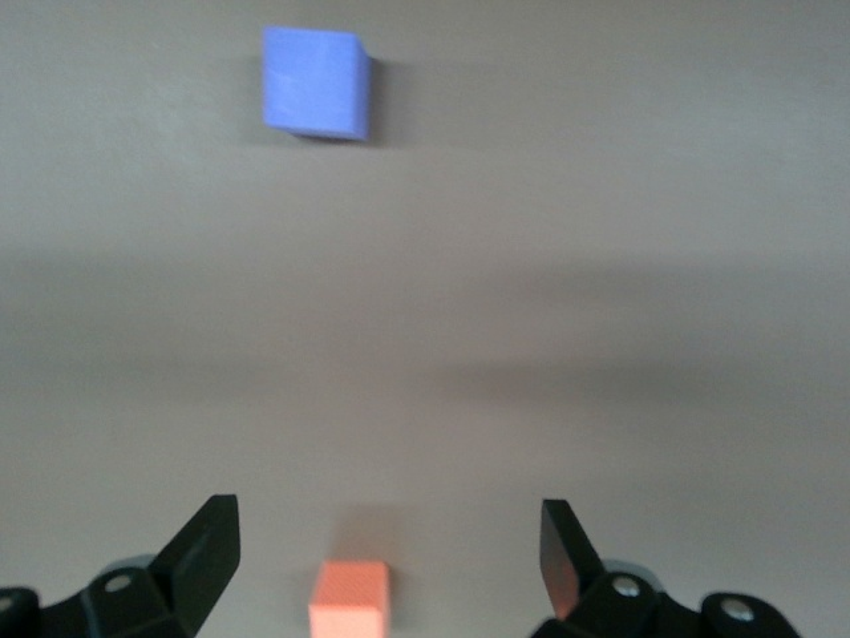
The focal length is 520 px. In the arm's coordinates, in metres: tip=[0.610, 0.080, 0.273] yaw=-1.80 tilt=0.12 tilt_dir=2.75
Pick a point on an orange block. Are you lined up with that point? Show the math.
Orange block: at (351, 601)
Going straight down, the gripper lands at: (418, 315)
Gap right in the image ≈ -0.063 m
Gap up in the image ≈ -0.254 m
Image right, in the arm's axes = (cos(yaw), sin(yaw)) = (cos(-1.80), sin(-1.80)) = (-0.227, -0.974)
Image up, in the arm's axes = (-sin(yaw), cos(yaw)) = (0.974, -0.227)
Move = gap right × image right + gap up × image up = -0.063 × (-0.227, -0.974) + (-0.254) × (0.974, -0.227) = (-0.233, 0.119) m
New position = tip + move = (0.610, 0.080) + (-0.233, 0.119) = (0.377, 0.199) m
Length of the move = √((-0.233)² + 0.119²) = 0.262 m
Lined up (within 0.02 m)? 0.262 ≥ 0.02, so no
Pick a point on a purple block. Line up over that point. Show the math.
Purple block: at (314, 81)
Going straight down, the gripper lands at: (418, 315)
Gap right in the image ≈ -0.063 m
Gap up in the image ≈ 0.171 m
Image right, in the arm's axes = (cos(yaw), sin(yaw)) = (cos(-1.80), sin(-1.80)) = (-0.227, -0.974)
Image up, in the arm's axes = (-sin(yaw), cos(yaw)) = (0.974, -0.227)
Move = gap right × image right + gap up × image up = -0.063 × (-0.227, -0.974) + 0.171 × (0.974, -0.227) = (0.181, 0.023) m
New position = tip + move = (0.610, 0.080) + (0.181, 0.023) = (0.791, 0.103) m
Length of the move = √(0.181² + 0.023²) = 0.182 m
Lined up already (within 0.02 m)? 0.182 ≥ 0.02, so no
